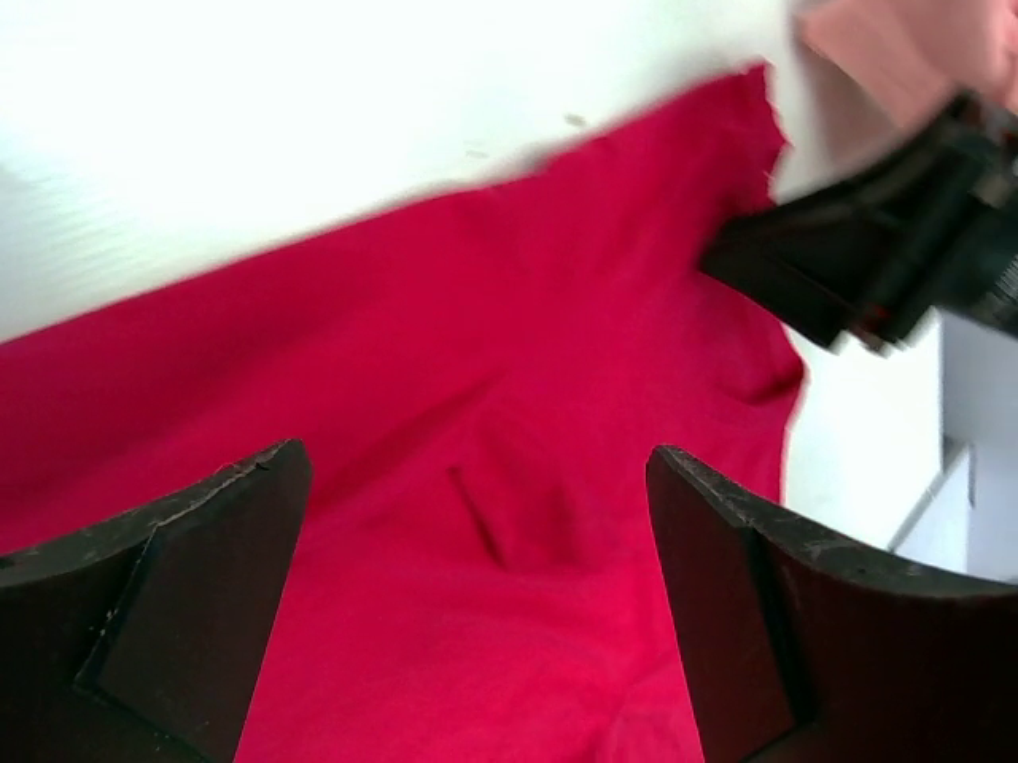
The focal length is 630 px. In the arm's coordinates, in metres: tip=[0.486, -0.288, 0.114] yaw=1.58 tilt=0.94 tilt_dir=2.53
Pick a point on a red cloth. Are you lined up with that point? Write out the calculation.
Red cloth: pixel (479, 356)
Spot straight below the gripper: (324, 401)
Gap right in the image: about 0.065 m
Gap up in the image: about 0.011 m
Image right, in the arm's axes = (cos(yaw), sin(yaw)) = (cos(1.58), sin(1.58)) = (-0.009, 1.000)
Image up, in the arm's axes = (-sin(yaw), cos(yaw)) = (-1.000, -0.009)
Move = gap right * image right + gap up * image up = 0.065 * (-0.009, 1.000) + 0.011 * (-1.000, -0.009) = (-0.012, 0.065) m
Target = tip + move = (0.486, -0.288) + (-0.012, 0.065) = (0.474, -0.223) m
Length of the move = sqrt((-0.012)^2 + 0.065^2) = 0.066 m
Lined up (within 0.02 m)? 0.066 >= 0.02, so no
